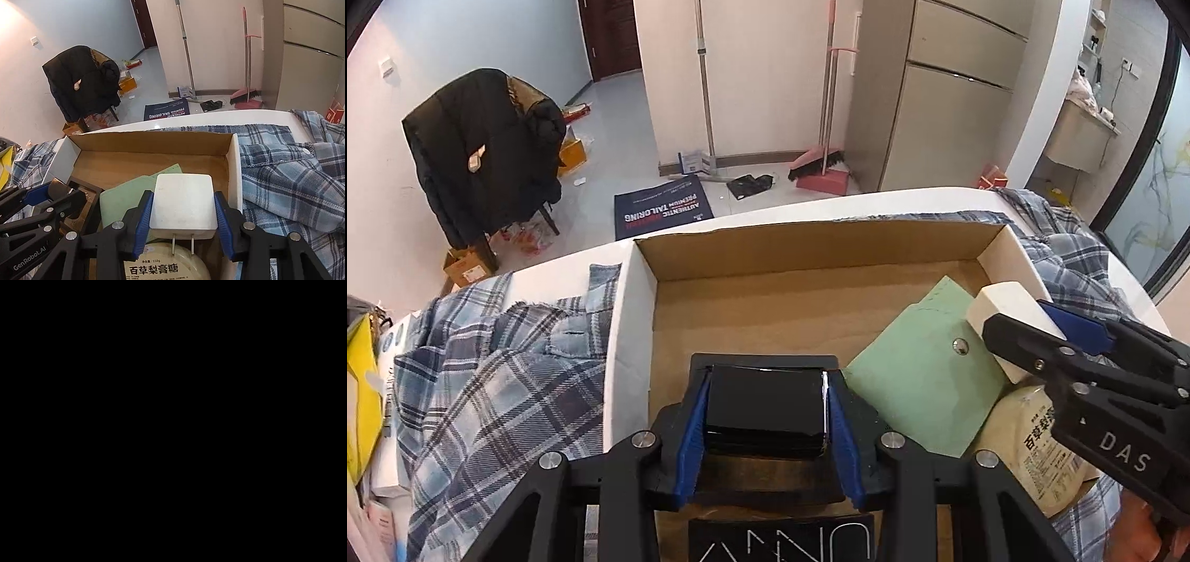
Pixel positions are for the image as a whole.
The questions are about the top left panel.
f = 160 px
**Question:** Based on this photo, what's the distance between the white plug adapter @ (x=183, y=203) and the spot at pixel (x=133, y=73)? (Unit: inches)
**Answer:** 108.7 in

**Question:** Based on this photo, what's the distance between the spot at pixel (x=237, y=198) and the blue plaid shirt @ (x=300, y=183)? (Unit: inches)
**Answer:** 3.1 in

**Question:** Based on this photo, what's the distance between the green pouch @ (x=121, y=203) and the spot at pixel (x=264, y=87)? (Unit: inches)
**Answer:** 59.3 in

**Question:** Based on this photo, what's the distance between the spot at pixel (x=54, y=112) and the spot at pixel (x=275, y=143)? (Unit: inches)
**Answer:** 80.8 in

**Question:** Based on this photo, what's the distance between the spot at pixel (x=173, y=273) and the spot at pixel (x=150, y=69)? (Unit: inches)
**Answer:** 108.2 in

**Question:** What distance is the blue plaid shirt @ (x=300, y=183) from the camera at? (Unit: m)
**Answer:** 0.119 m

